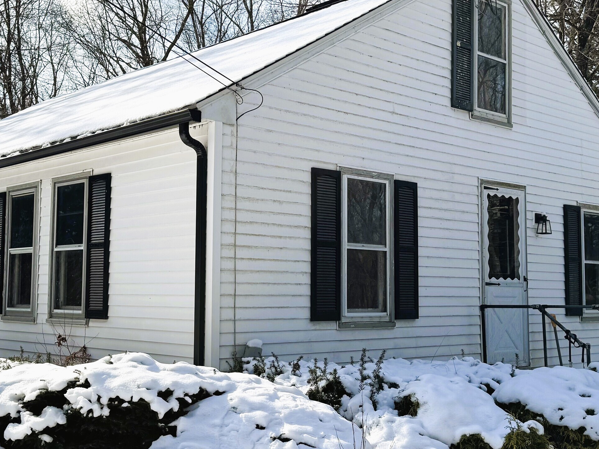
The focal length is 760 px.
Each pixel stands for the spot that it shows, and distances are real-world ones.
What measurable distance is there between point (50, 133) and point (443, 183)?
4776 mm

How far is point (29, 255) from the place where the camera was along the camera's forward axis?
9.37m

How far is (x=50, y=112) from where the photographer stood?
11.7 metres

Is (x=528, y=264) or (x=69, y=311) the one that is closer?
(x=69, y=311)

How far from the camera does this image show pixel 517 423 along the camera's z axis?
5.15 metres

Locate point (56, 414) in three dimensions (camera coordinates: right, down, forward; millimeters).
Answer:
(-1368, 1074, 4203)

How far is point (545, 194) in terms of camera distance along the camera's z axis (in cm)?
1092

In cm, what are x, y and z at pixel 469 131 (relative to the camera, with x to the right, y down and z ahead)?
(215, -119, 995)

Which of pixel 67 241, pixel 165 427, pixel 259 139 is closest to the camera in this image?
pixel 165 427

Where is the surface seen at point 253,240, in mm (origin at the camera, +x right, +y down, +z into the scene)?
(-441, 149, 7257)

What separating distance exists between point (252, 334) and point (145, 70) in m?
7.18

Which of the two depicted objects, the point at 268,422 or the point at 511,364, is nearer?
the point at 268,422

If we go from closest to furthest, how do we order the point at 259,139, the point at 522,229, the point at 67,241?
the point at 259,139 → the point at 67,241 → the point at 522,229

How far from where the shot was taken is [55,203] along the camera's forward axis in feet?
29.4

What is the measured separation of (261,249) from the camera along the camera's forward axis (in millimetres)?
7326

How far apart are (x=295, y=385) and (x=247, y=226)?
1.90 m

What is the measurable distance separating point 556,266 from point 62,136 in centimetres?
688

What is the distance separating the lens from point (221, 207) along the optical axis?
22.9 ft

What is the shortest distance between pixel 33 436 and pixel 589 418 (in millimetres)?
3836

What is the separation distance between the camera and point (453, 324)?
939 centimetres

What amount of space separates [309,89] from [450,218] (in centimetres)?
265

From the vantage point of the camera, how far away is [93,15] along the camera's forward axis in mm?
25383

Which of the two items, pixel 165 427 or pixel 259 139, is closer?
pixel 165 427
